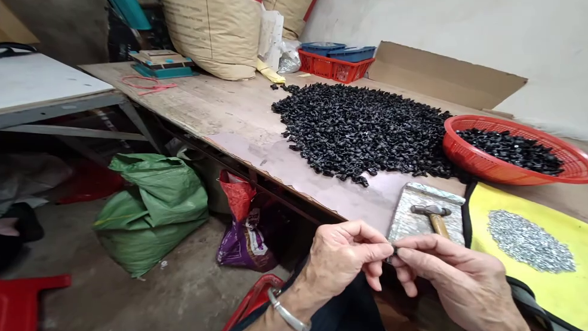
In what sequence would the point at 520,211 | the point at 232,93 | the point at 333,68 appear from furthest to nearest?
the point at 333,68
the point at 232,93
the point at 520,211

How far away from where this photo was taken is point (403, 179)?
1.341 ft

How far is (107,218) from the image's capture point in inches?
33.32

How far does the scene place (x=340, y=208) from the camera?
332 mm

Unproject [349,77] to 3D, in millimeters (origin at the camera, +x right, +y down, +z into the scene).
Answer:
(256, -532, 879)

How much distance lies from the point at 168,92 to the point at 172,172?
34.7 centimetres

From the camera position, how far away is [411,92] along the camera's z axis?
0.880 metres

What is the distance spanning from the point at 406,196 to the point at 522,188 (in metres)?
0.369

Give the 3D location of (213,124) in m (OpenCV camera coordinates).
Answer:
(-0.215, -0.143, 0.532)

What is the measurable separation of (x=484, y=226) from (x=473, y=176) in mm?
159

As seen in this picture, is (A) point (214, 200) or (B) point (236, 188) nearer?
(B) point (236, 188)

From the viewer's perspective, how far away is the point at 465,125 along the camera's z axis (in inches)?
19.88

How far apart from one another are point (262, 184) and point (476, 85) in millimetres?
1020

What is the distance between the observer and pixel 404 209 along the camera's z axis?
1.059 feet

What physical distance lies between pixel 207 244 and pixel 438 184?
3.404ft

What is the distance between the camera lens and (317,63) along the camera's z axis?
35.33 inches

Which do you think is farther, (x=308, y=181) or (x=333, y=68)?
(x=333, y=68)

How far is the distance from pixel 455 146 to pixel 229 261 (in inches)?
36.34

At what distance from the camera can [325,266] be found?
0.170 meters

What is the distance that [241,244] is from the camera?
2.495ft

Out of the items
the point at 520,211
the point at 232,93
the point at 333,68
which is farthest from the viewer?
the point at 333,68

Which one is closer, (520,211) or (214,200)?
(520,211)

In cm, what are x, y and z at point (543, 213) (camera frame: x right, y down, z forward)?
(51.5, 13.2, 34.6)
